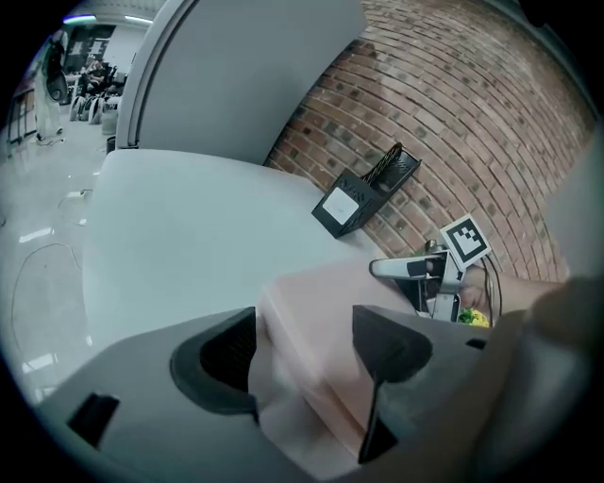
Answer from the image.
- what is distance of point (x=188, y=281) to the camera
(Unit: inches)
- 4 inches
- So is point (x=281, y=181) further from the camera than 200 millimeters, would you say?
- Yes
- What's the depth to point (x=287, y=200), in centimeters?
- 31 centimeters
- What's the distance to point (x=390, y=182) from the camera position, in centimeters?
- 42 centimeters
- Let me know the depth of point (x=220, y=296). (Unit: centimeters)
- 11 centimeters
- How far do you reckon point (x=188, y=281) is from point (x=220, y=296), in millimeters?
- 30 millimeters
